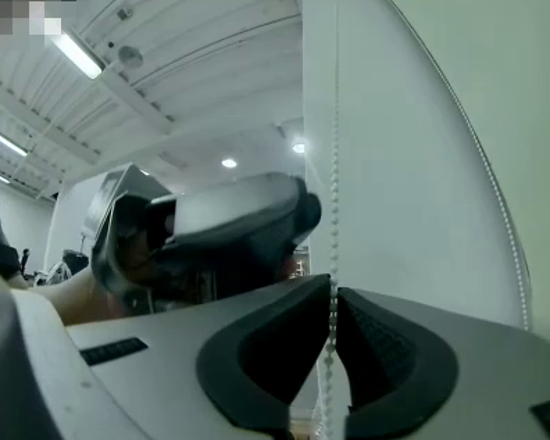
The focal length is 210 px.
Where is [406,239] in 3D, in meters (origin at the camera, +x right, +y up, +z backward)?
(0.135, -0.025, -0.193)

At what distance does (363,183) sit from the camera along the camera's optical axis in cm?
22.6

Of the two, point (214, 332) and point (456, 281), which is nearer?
point (214, 332)

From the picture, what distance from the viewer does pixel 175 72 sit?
1577 mm

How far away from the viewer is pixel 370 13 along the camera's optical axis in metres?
0.29

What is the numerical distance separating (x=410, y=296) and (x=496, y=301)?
9.5 centimetres

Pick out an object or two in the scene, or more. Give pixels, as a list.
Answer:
- bead chain [335,174]

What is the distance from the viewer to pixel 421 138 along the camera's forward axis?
0.20m

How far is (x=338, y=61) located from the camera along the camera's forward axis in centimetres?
28.7

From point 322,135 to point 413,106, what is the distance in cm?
13.6

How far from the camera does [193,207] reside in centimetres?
12.8

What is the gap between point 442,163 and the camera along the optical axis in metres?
0.18

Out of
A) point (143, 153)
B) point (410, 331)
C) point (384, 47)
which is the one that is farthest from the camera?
point (143, 153)

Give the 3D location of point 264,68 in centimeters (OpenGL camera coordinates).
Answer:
(-15.2, 125.7, -151.5)

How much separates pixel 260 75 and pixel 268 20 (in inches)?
20.56

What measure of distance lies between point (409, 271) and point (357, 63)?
13.11 inches

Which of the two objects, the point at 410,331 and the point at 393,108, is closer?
the point at 410,331

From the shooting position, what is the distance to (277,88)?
1720mm
